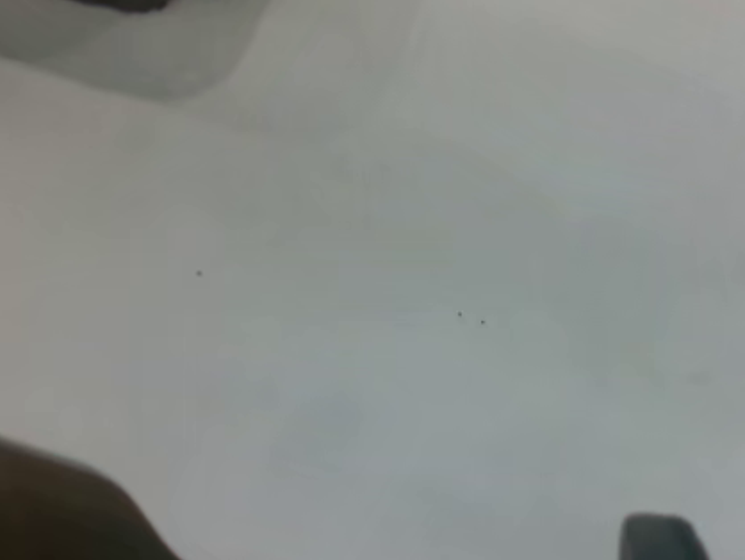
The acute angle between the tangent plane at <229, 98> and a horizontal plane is 0°.
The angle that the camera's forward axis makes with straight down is 22°.
